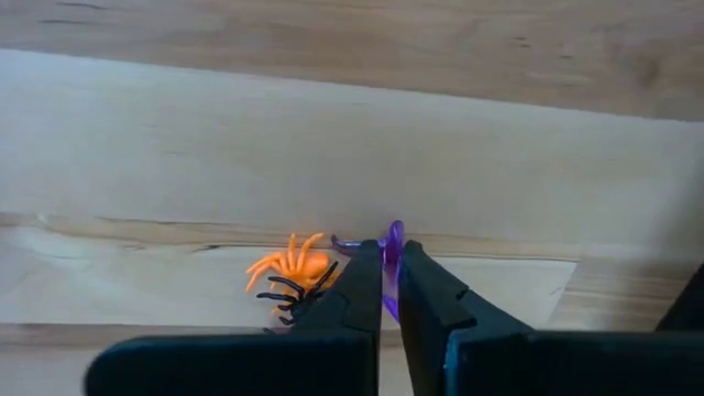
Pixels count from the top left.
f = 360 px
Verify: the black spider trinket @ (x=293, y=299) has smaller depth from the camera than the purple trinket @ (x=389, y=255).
No
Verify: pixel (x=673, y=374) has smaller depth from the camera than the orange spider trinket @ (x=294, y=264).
Yes
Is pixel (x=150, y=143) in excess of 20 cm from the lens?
No
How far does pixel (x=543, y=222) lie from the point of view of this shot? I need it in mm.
124 mm
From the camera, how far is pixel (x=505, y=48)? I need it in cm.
9.5 cm
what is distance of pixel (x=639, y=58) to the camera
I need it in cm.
10.0 cm
